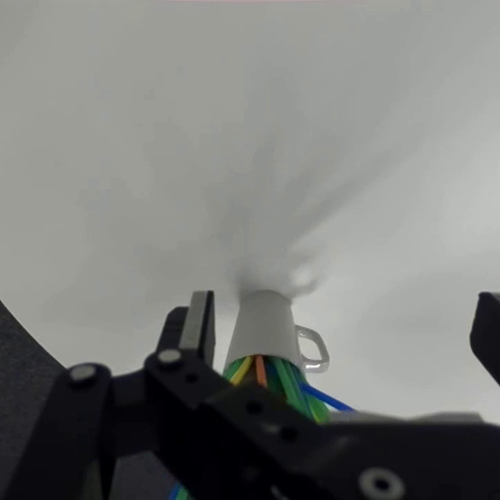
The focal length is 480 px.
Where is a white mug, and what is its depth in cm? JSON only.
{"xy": [269, 334], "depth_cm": 49.8}
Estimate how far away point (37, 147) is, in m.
0.467
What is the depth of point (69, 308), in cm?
60.5
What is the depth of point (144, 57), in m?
0.409
